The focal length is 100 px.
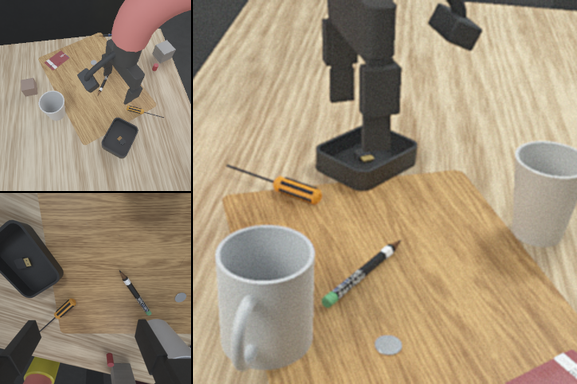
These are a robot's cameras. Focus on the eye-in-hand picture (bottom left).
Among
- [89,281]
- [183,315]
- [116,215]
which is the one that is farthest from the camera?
[183,315]

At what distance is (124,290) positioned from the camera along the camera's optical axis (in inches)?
8.54

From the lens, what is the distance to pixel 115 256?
0.623ft

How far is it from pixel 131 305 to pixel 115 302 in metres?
0.037

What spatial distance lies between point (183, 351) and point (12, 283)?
0.312 m

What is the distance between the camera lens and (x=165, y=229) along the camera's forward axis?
0.570 feet

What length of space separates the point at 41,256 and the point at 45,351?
10.16 inches

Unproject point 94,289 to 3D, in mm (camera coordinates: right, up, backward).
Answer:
(-2, -1, -216)

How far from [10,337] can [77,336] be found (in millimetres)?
173

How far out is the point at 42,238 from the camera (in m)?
0.178

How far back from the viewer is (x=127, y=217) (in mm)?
167

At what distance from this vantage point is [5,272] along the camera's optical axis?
0.180m

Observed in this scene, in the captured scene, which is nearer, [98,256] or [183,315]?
[98,256]

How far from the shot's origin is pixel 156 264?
19.7cm

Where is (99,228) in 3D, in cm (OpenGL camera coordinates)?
(0.7, 9.8, -17.3)

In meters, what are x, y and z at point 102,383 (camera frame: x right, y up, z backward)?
(0.091, -1.253, -1.375)

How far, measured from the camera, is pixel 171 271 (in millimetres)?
201

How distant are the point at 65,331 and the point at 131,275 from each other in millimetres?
205

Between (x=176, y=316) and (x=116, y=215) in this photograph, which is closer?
(x=116, y=215)

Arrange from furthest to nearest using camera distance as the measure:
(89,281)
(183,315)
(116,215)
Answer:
(183,315) → (89,281) → (116,215)

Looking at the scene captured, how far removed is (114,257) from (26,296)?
0.177 m

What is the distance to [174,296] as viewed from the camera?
0.733ft
